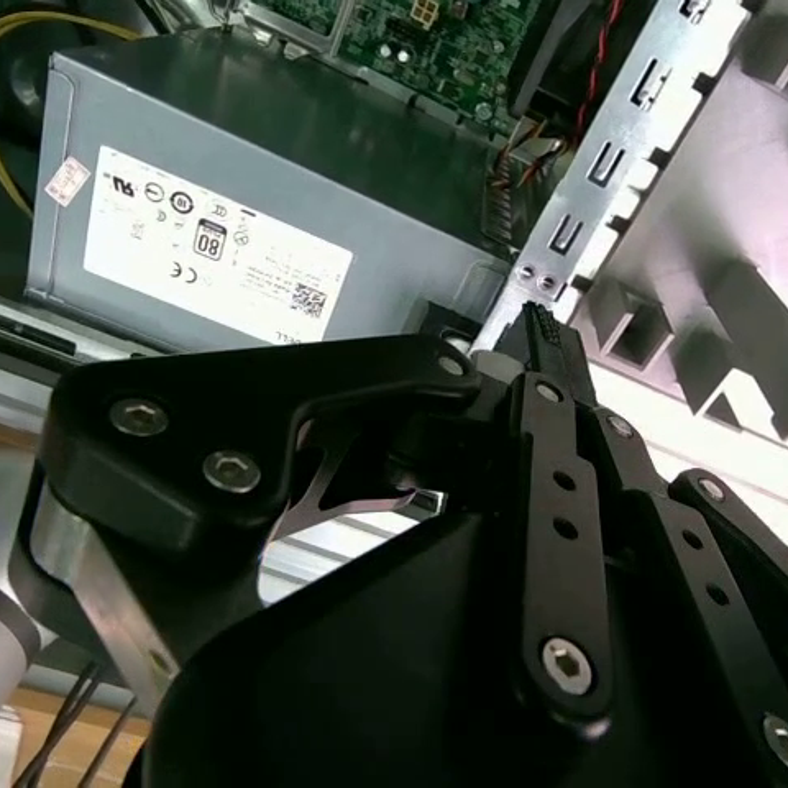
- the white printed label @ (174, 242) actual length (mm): 77
